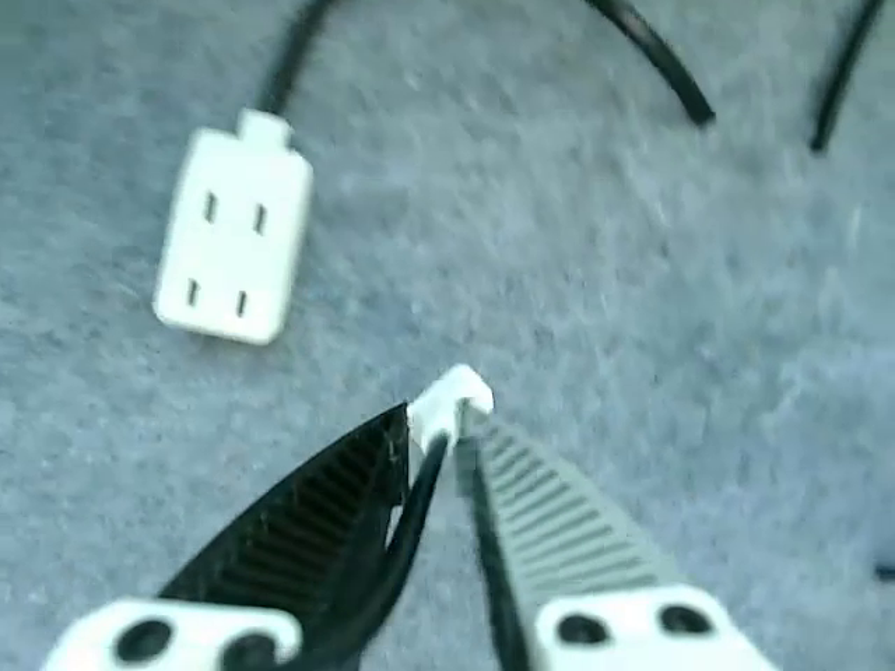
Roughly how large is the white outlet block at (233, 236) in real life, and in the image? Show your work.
True span: about 5.6 cm
Opposite edges: (213, 334), (260, 112)
Span in pixels = sqrt((260 - 213)^2 + (334 - 112)^2) = 227 px
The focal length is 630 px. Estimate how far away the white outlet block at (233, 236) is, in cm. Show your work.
Depth = focal length * true span / span in pixels = 630 * 5.6 / 227 = 15.5 cm
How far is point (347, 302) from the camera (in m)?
0.18
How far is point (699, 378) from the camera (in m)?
0.19
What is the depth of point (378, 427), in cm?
12.3
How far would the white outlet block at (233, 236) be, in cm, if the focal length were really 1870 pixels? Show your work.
Depth = focal length * true span / span in pixels = 1870 * 5.6 / 227 = 46.1 cm
